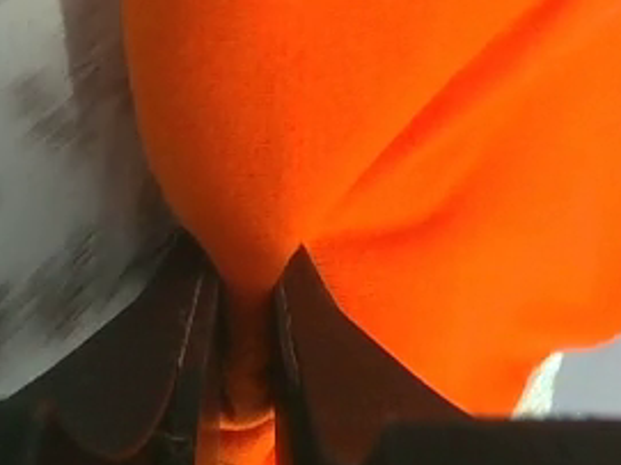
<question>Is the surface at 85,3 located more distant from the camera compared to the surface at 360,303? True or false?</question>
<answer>false</answer>
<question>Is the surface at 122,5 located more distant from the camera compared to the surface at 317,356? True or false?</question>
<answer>true</answer>
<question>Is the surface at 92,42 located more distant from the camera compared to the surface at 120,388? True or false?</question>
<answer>true</answer>
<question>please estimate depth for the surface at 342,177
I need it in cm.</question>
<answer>14.2 cm</answer>
